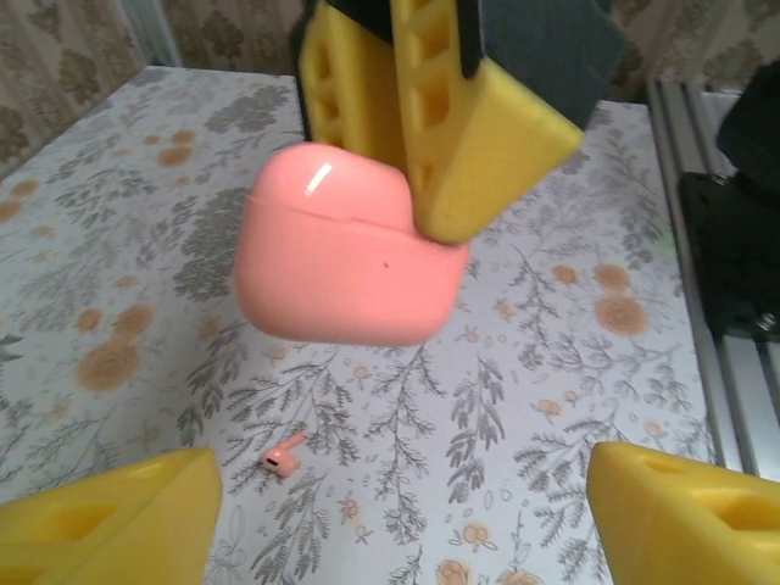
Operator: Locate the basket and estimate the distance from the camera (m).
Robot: Not in this picture
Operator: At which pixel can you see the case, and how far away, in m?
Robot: (347,262), 0.102 m
